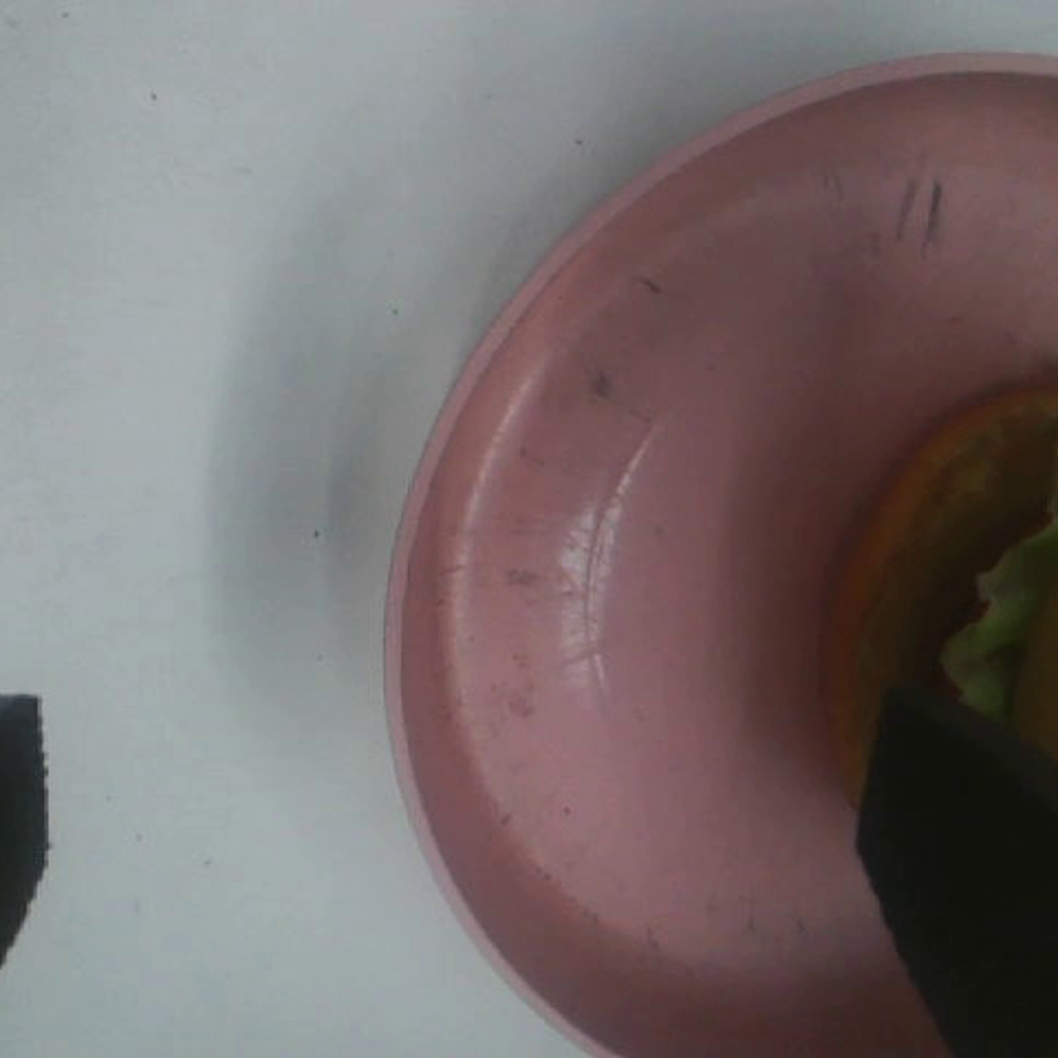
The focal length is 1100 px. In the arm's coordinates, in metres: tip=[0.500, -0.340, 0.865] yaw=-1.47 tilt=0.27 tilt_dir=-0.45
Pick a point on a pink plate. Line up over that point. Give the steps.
Pink plate: at (913, 236)
Going straight down, the gripper lands at: (387, 612)
Offset right in the picture ~ 0.097 m
Offset up in the picture ~ 0.067 m
Picture right, in the arm's axes = (cos(yaw), sin(yaw)) = (cos(-1.47), sin(-1.47)) = (0.101, -0.995)
Picture up, in the arm's axes = (-sin(yaw), cos(yaw)) = (0.995, 0.101)
Move = offset right * picture right + offset up * picture up = 0.097 * (0.101, -0.995) + 0.067 * (0.995, 0.101) = (0.076, -0.090) m
New position = tip + move = (0.500, -0.340) + (0.076, -0.090) = (0.576, -0.430) m
Distance to move = sqrt(0.076**2 + (-0.090)**2) = 0.118 m
Lined up before the move (within 0.02 m)? 0.118 >= 0.02, so no
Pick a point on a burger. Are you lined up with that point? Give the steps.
Burger: at (1012, 596)
Going straight down, the gripper lands at: (387, 612)
Offset right in the picture ~ 0.097 m
Offset up in the picture ~ 0.007 m
Picture right, in the arm's axes = (cos(yaw), sin(yaw)) = (cos(-1.47), sin(-1.47)) = (0.101, -0.995)
Picture up, in the arm's axes = (-sin(yaw), cos(yaw)) = (0.995, 0.101)
Move = offset right * picture right + offset up * picture up = 0.097 * (0.101, -0.995) + 0.007 * (0.995, 0.101) = (0.017, -0.096) m
New position = tip + move = (0.500, -0.340) + (0.017, -0.096) = (0.517, -0.436) m
Distance to move = sqrt(0.017**2 + (-0.096)**2) = 0.097 m
Lined up (within 0.02 m)? 0.097 >= 0.02, so no
